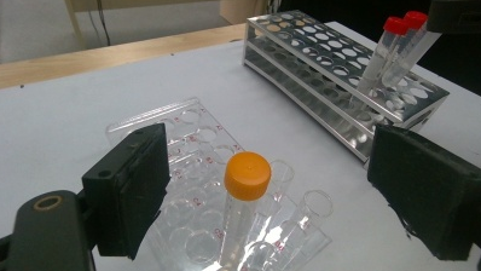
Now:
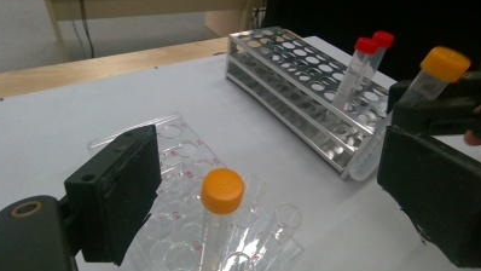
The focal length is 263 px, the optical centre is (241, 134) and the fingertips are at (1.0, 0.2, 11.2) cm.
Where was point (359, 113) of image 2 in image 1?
[387, 98]
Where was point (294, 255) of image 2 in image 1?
[321, 246]
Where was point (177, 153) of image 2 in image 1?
[196, 138]
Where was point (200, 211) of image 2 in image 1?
[220, 198]
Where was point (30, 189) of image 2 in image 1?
[51, 174]
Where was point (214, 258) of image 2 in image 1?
[235, 247]
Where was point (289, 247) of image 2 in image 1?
[316, 237]
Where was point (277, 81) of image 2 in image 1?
[297, 67]
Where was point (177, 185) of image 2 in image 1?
[195, 172]
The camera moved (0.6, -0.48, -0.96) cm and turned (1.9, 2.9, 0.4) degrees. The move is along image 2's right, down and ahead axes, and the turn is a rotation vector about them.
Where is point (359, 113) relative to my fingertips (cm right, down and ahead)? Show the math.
Match in image 1: (387, 98)
Lens distortion: small
Corrected for the turn = (387, 98) rotated by (-1.9, -2.9, -0.4) degrees = (369, 107)
Parallax in x = 369 - 359 = 10 px
Pixels from centre = 369 - 241 = 128 px
Depth = (focal length * move right - pixels from centre * move ahead) / parallax = (263 * 0.6 - 128 * (-0.96)) / 10 = (157.8 - (-122.88)) / 10 = 280.68 / 10 = 28.1 cm
Right of the camera = (x - centre x) * depth / focal length = (359 - 241) * 28.1 / 263 = 12.6 cm
Down from the camera = (y - centre y) * depth / focal length = (113 - 134) * 28.1 / 263 = -2.2 cm
Offset = (right, down, depth) - fingertips = (12.6, -2.2, 28.1) - (1.0, 0.2, 11.2) = (11.6, -2.4, 16.9) cm
Would closing now pinch that exact spot? no
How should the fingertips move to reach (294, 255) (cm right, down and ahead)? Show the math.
Match in image 1: (321, 246)
Lens distortion: small
Corrected for the turn = (321, 246) rotated by (-1.9, -2.9, -0.4) degrees = (309, 254)
Parallax in x = 309 - 294 = 15 px
Pixels from centre = 309 - 241 = 68 px
Depth = (focal length * move right - pixels from centre * move ahead) / parallax = (263 * 0.6 - 68 * (-0.96)) / 15 = (157.8 - (-65.28)) / 15 = 223.08 / 15 = 14.9 cm
Right of the camera = (x - centre x) * depth / focal length = (294 - 241) * 14.9 / 263 = 3.0 cm
Down from the camera = (y - centre y) * depth / focal length = (255 - 134) * 14.9 / 263 = 6.9 cm
Offset = (right, down, depth) - fingertips = (3.0, 6.9, 14.9) - (1.0, 0.2, 11.2) = (2.0, 6.7, 3.7) cm
Would closing now pinch that exact spot? no
